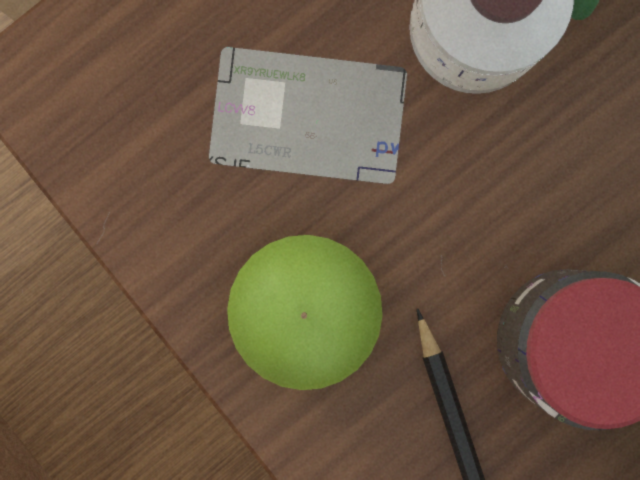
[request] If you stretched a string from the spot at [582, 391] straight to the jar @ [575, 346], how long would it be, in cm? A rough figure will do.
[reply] 2 cm
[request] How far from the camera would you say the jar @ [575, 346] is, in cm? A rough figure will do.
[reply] 62 cm
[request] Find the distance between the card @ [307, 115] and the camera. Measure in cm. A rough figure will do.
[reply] 72 cm
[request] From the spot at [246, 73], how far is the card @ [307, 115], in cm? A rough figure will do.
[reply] 3 cm
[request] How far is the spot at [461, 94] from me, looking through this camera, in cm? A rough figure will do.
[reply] 72 cm
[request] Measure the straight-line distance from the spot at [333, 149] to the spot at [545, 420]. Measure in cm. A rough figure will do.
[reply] 16 cm
